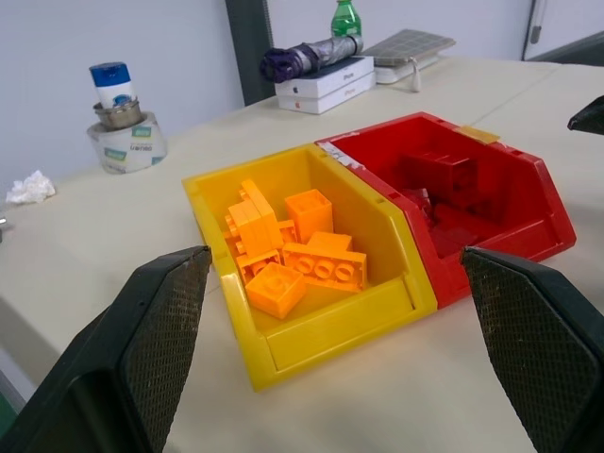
The range from the camera to the surface at 329,299 is 265 mm.
The surface at 388,48 lies at roughly 720 mm from the camera.
Measured from the camera, the surface at 165,404 is 70 mm away.
In camera coordinates, the surface at 222,271 has a depth of 203 mm.
The distance between the lens and the surface at 469,115 is 531 mm.
In this photo, of the surface at 292,323 and the surface at 465,181, the more distant one is the surface at 465,181.
